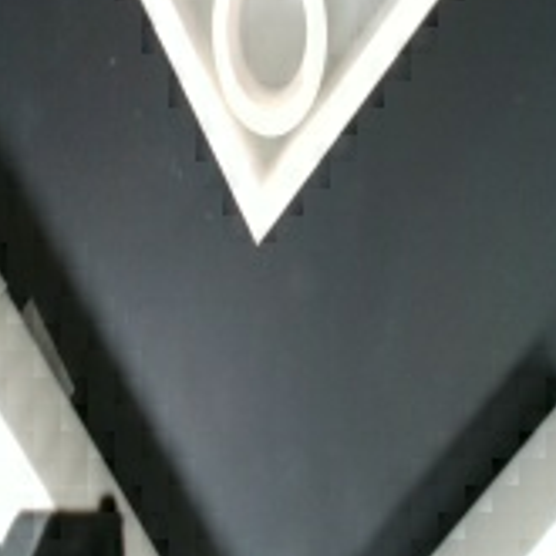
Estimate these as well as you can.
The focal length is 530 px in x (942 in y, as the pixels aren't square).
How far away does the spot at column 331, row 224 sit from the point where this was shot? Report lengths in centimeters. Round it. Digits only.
19
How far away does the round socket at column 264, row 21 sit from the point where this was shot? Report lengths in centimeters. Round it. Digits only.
17
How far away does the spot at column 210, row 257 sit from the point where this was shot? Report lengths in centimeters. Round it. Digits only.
19
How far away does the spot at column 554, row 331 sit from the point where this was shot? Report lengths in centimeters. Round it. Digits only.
20
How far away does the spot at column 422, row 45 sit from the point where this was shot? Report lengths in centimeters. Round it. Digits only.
18
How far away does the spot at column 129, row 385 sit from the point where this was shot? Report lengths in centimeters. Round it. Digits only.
20
